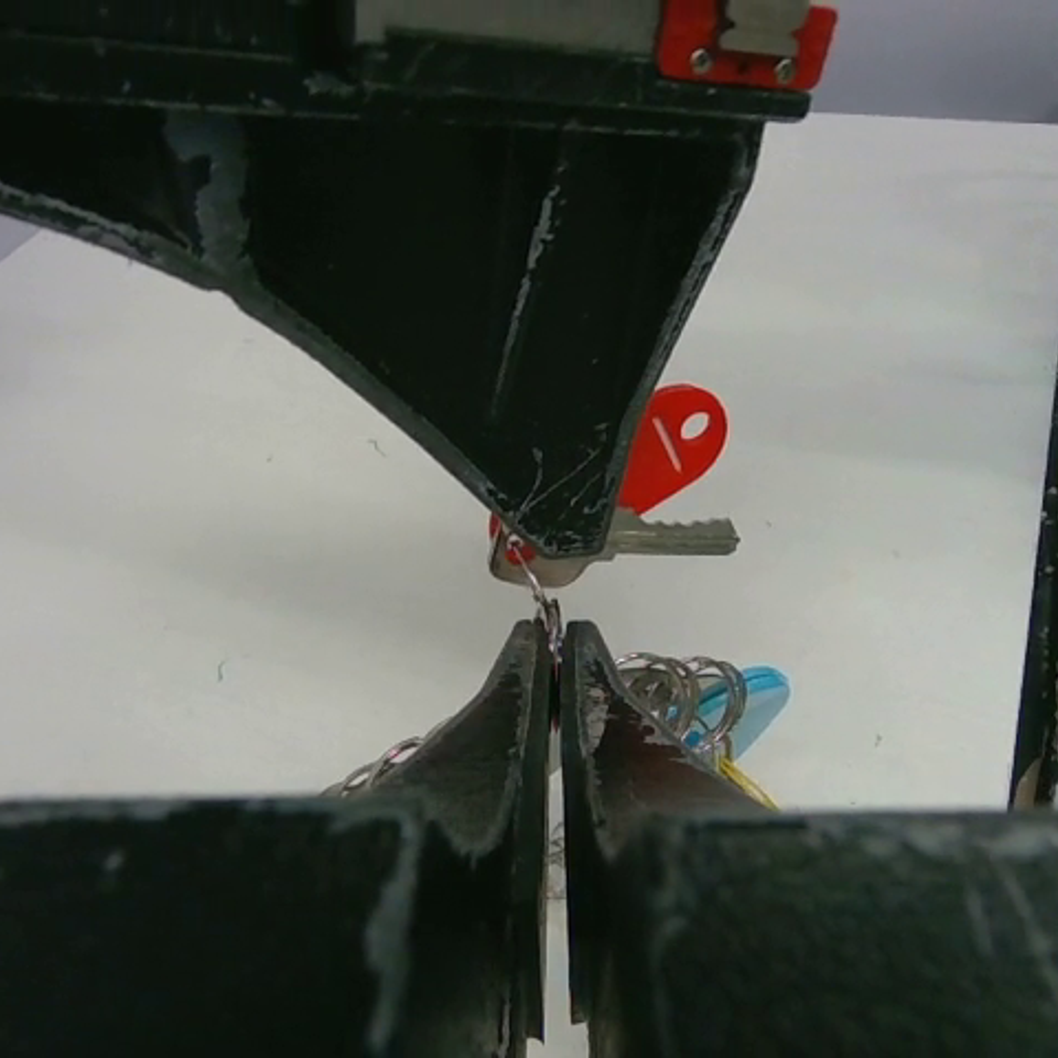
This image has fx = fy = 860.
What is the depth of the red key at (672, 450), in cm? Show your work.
Physical size ≈ 2.6 cm
Opposite edges: (642, 512), (703, 389)
Apparent size = √((703 - 642)² + (512 - 389)²) = 137 px
Distance = focal length · physical size / apparent size = 860 · 2.6 / 137 = 16.3 cm
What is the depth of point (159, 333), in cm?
53.5
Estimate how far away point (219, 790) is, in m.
0.332
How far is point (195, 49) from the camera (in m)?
0.073
